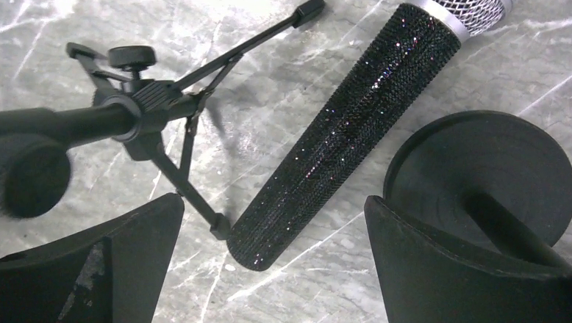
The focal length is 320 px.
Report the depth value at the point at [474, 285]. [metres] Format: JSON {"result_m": 0.062}
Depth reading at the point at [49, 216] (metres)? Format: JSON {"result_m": 0.285}
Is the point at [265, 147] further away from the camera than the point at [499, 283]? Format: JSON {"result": true}
